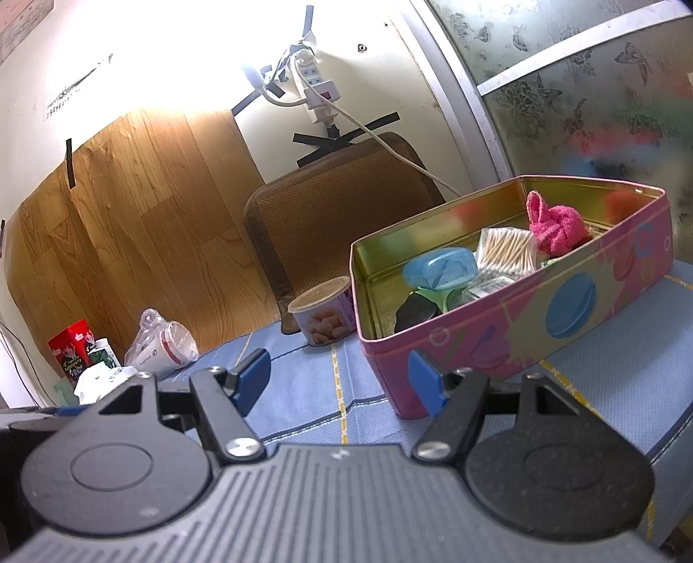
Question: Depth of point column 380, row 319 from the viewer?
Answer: 36.9 cm

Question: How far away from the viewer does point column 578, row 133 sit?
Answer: 35.1 cm

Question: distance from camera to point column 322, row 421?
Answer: 24.4 cm

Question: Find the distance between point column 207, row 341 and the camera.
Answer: 61.2 cm

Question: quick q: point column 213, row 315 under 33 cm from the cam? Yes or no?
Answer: No

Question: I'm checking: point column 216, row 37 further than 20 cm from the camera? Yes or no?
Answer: Yes

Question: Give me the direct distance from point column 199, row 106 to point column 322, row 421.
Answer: 60.6 cm

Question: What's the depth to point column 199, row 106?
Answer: 54.0 cm

